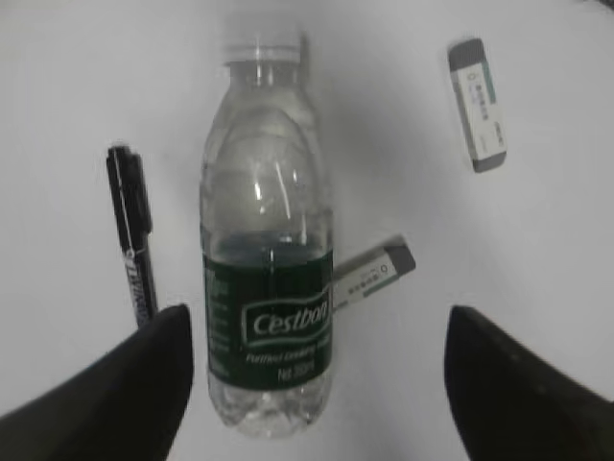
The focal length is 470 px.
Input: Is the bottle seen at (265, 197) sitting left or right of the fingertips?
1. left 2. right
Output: 1.
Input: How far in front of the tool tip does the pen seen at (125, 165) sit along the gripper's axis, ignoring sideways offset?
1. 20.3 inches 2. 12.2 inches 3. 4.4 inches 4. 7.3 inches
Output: 3.
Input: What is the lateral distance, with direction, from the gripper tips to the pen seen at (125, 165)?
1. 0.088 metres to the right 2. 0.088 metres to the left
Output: 2.
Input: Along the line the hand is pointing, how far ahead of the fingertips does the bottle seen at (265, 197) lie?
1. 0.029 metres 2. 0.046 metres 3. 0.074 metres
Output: 3.
